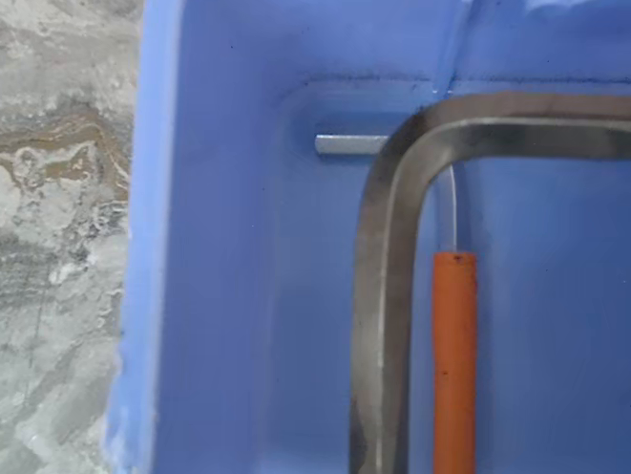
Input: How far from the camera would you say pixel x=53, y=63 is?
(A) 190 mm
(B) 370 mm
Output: A
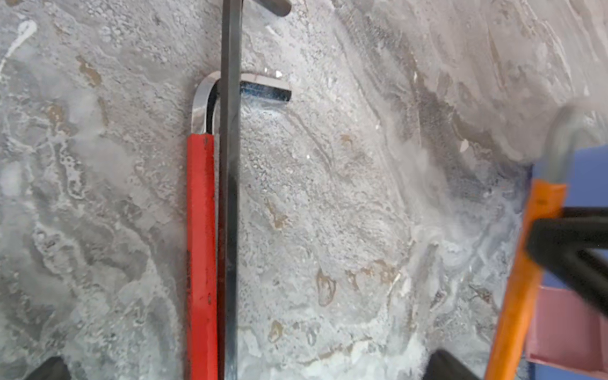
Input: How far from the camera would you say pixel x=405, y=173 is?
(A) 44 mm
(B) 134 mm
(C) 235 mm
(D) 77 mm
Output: C
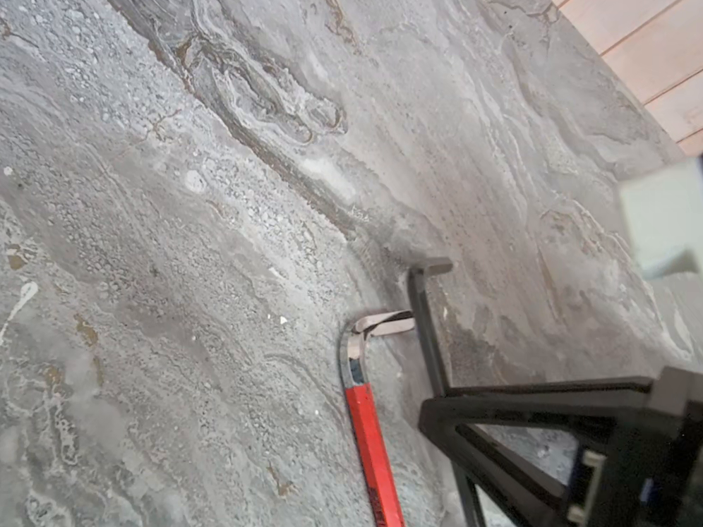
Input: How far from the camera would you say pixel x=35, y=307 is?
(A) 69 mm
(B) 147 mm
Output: B
